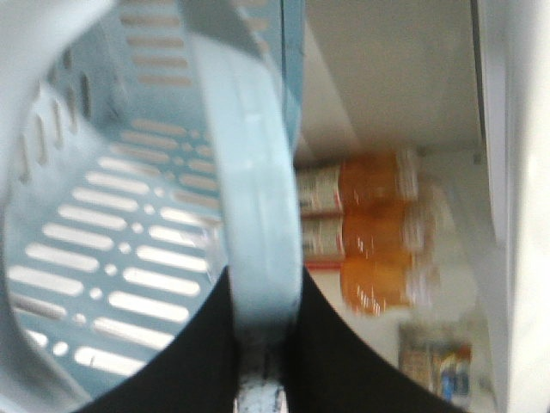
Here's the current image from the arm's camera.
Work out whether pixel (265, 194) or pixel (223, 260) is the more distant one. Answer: pixel (223, 260)
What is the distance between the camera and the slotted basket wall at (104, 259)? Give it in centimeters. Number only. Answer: 28
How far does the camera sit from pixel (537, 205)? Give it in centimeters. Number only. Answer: 13
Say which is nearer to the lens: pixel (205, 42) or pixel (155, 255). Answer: pixel (205, 42)
